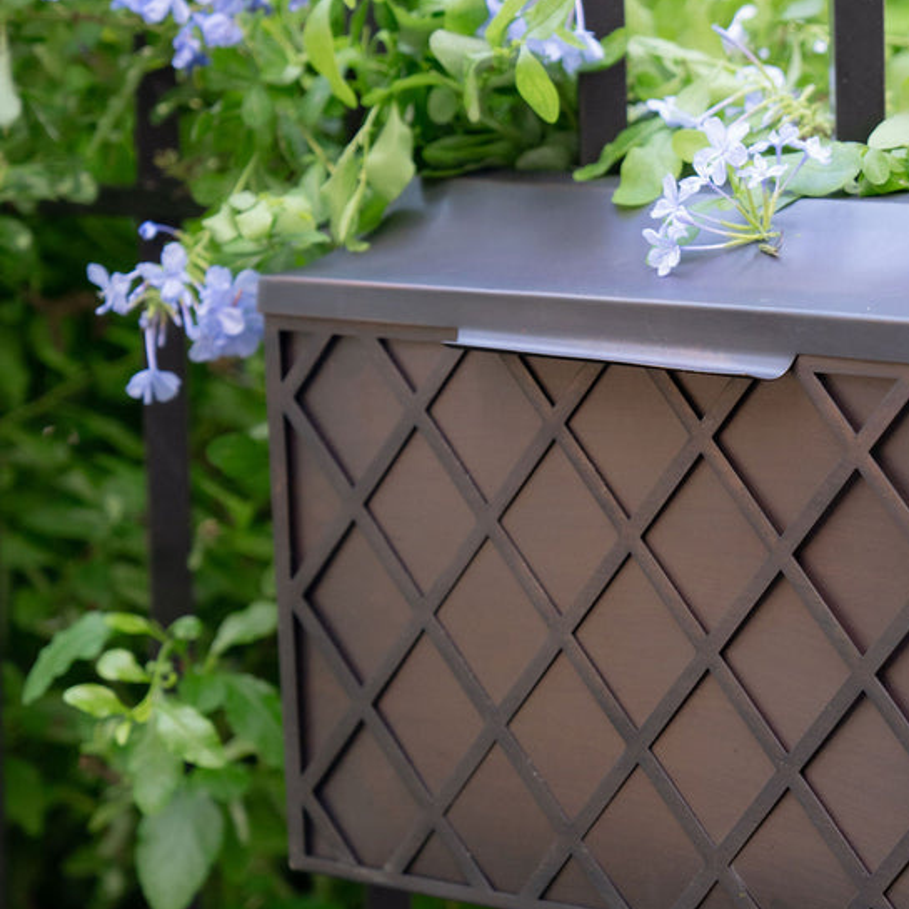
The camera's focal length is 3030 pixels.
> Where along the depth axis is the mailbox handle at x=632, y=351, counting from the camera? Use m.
1.27 m
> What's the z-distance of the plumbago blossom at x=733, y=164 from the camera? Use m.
1.27 m
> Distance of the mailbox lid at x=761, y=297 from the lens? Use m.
1.24 m
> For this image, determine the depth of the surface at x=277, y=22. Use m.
1.48 m
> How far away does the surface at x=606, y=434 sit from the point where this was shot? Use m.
1.30 m
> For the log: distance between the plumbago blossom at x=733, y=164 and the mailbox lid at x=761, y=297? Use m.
0.06 m
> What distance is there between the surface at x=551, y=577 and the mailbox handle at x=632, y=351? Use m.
0.13 m
